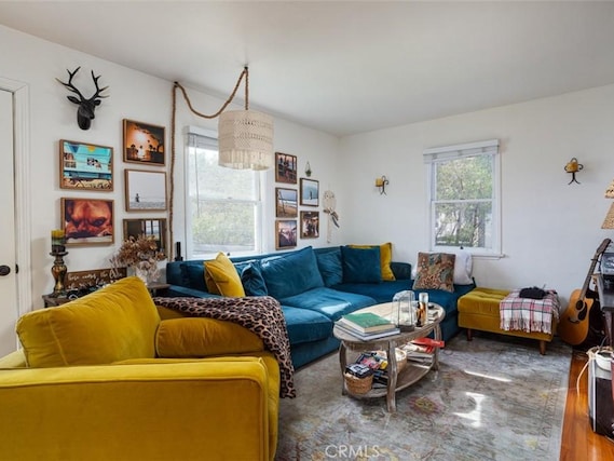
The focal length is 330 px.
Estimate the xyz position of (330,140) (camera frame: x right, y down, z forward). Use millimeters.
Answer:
(356, -1319, 4884)

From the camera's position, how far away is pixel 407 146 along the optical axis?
4.35 meters

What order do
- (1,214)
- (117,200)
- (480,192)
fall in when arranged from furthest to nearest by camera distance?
(480,192) → (117,200) → (1,214)

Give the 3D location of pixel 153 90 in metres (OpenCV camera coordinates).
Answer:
(-1.33, -1.22, 2.95)

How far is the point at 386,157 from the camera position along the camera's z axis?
4543mm

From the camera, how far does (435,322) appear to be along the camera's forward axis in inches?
92.1

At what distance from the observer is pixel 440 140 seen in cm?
407

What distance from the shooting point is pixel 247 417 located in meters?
1.03

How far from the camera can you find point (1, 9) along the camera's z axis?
203 cm

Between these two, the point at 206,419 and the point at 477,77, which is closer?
the point at 206,419

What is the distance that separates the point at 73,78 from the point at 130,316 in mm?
2031

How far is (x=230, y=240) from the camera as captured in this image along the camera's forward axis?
364cm

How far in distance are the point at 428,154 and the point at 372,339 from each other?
2900mm

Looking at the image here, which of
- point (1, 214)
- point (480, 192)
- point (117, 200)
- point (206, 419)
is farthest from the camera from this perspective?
point (480, 192)

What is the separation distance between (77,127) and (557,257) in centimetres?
449

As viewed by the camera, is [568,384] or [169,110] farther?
[169,110]

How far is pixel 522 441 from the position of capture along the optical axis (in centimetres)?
176

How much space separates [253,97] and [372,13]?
67.2 inches

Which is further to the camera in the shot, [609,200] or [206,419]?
[609,200]

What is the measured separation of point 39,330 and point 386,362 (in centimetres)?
196

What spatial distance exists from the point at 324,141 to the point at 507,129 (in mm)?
2297

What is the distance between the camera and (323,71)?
2795mm

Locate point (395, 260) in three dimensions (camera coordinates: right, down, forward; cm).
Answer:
(121, 41, 450)
